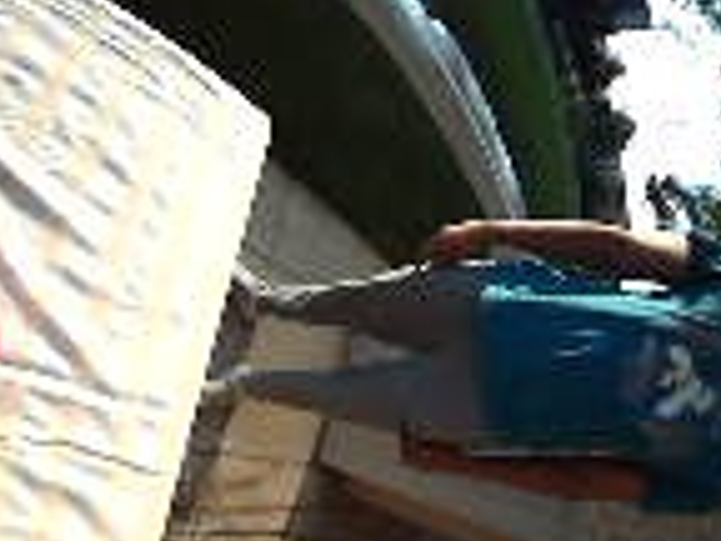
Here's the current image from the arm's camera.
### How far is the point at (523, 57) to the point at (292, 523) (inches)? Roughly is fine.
approx 201 inches

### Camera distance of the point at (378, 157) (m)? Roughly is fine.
I'd estimate 2.27 metres.

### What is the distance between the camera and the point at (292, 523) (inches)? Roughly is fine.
It's 63 inches away.

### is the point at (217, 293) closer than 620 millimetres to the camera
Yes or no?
yes

